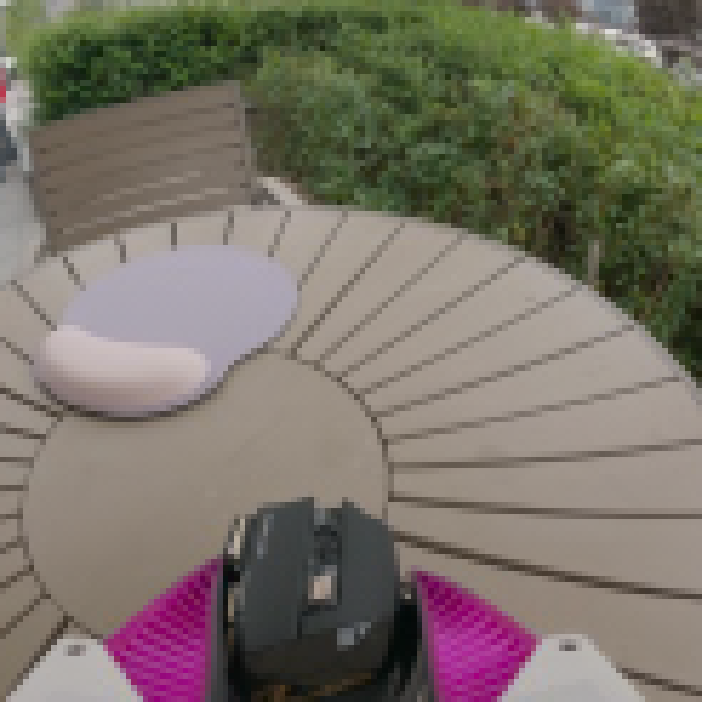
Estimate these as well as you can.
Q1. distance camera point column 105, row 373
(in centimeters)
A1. 34.3 cm

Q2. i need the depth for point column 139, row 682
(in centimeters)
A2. 7.8 cm

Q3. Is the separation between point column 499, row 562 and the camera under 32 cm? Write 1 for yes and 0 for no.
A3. 1

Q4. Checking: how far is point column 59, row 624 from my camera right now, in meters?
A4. 0.214 m

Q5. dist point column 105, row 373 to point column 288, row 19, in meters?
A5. 3.644 m

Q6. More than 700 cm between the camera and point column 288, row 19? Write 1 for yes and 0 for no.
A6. 0

